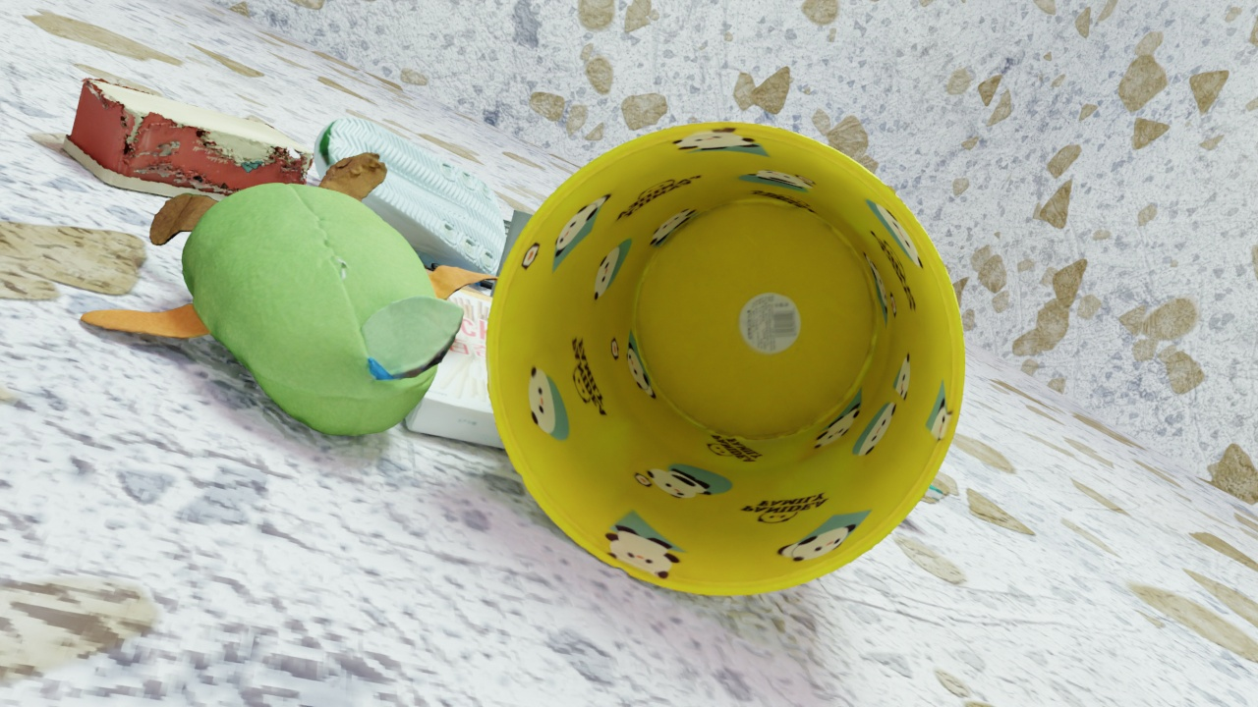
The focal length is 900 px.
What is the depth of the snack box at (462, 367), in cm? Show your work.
Opposite edges: (466, 289), (466, 442)
Real size ≈ 9.7 cm
Size in the image = 442 - 289 = 153 px
Distance = focal length × real size / size in the image = 900 × 9.7 / 153 = 57.1 cm
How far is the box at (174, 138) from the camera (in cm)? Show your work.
Opposite edges: (74, 120), (305, 182)
Real size ≈ 19.4 cm
Size in the image = √((305 - 74)² + (182 - 120)²) = 239 px
Distance = focal length × real size / size in the image = 900 × 19.4 / 239 = 73.1 cm
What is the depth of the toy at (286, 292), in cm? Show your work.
Opposite edges: (154, 216), (433, 379)
Real size ≈ 18.1 cm
Size in the image = √((433 - 154)² + (379 - 216)²) = 323 px
Distance = focal length × real size / size in the image = 900 × 18.1 / 323 = 50.4 cm
